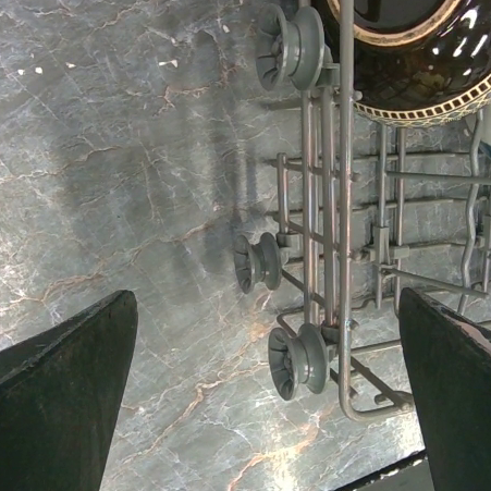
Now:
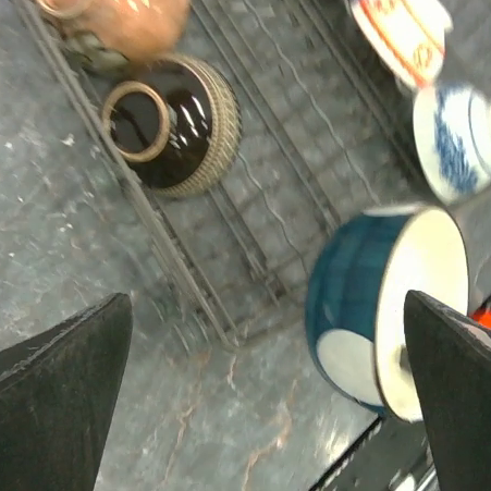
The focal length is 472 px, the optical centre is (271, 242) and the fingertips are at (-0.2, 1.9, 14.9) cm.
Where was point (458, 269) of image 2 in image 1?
out of view
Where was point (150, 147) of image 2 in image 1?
[403, 30]
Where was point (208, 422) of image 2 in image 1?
[228, 404]
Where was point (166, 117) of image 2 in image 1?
[458, 1]
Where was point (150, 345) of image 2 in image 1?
[206, 288]
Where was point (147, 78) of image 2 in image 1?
out of view
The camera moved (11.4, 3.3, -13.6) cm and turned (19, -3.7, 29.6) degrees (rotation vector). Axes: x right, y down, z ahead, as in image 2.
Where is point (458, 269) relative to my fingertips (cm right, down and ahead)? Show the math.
Same point in image 1: out of view, so can't triangulate
Depth ≈ 27.1 cm
Right of the camera = (x - centre x) * depth / focal length = (458 - 271) * 27.1 / 472 = 10.7 cm
Down from the camera = (y - centre y) * depth / focal length = (269 - 242) * 27.1 / 472 = 1.6 cm
From the fingertips = (right, down, depth) - fingertips = (10.7, 1.6, 27.1) - (-0.2, 1.9, 14.9) = (10.9, -0.3, 12.2) cm
Between the fingers? no
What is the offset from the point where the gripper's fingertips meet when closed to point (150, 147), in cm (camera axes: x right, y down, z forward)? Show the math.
Same point in image 1: (403, 30)
Lens distortion: small
Without the rotation = (403, 30) rotated by (-19, 3.7, -29.6) degrees = (346, 151)
Parallax in x = 346 - 150 = 196 px
Pixels from centre = 346 - 271 = 75 px
Depth = (focal length * move right - pixels from centre * move ahead) / parallax = (472 * 11.4 - 75 * (-13.6)) / 196 = (5380.8 - (-1020)) / 196 = 6400.8 / 196 = 32.7 cm
Right of the camera = (x - centre x) * depth / focal length = (150 - 271) * 32.7 / 472 = -8.4 cm
Down from the camera = (y - centre y) * depth / focal length = (147 - 242) * 32.7 / 472 = -6.6 cm
From the fingertips = (right, down, depth) - fingertips = (-8.4, -6.6, 32.7) - (-0.2, 1.9, 14.9) = (-8.2, -8.5, 17.8) cm
Between the fingers? no
